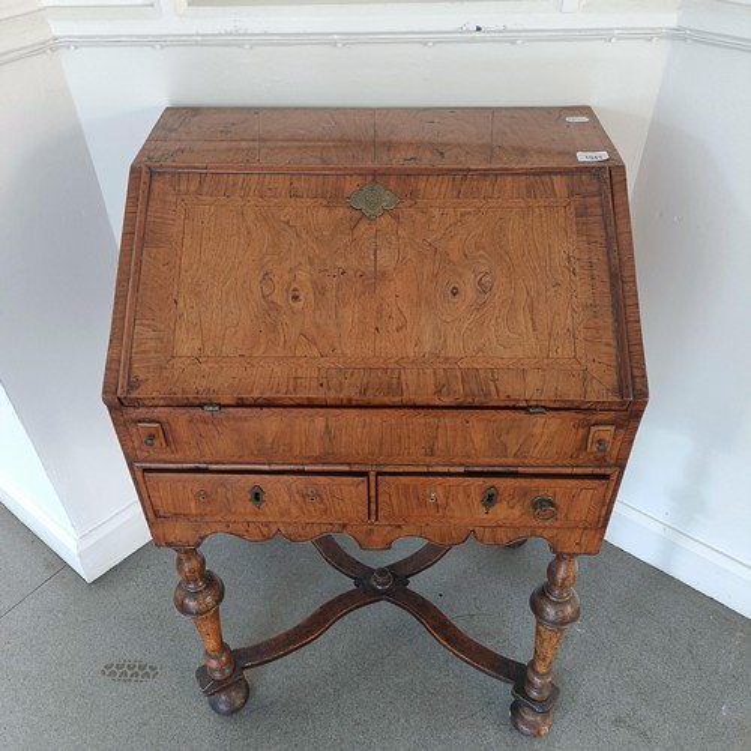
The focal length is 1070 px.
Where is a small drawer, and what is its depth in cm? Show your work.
Location: (493, 499)
Edges: (379, 499), (604, 502)
Span in pixels = √((604 − 379)² + (502 − 499)²) = 225 px
Actual span ≈ 33.0 cm
Depth = focal length × actual span ÷ span in pixels = 1070 × 33.0 ÷ 225 = 156.9 cm
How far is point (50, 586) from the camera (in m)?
2.196
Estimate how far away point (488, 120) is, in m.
1.696
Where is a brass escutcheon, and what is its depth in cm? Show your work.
Location: (373, 200)
Edges: (347, 200), (398, 200)
Span in pixels = 398 − 347 = 51 px
Actual span ≈ 7.4 cm
Depth = focal length × actual span ÷ span in pixels = 1070 × 7.4 ÷ 51 = 155.3 cm
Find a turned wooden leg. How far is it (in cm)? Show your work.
Location: (545, 646)
Edges: (527, 735), (565, 556)
Span in pixels = √((565 − 527)² + (735 − 556)²) = 183 px
Actual span ≈ 30.0 cm
Depth = focal length × actual span ÷ span in pixels = 1070 × 30.0 ÷ 183 = 175.4 cm
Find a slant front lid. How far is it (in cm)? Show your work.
Location: (371, 289)
Edges: (132, 289), (615, 289)
Span in pixels = 615 − 132 = 483 px
Actual span ≈ 68.1 cm
Depth = focal length × actual span ÷ span in pixels = 1070 × 68.1 ÷ 483 = 150.9 cm
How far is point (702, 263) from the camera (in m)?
1.853
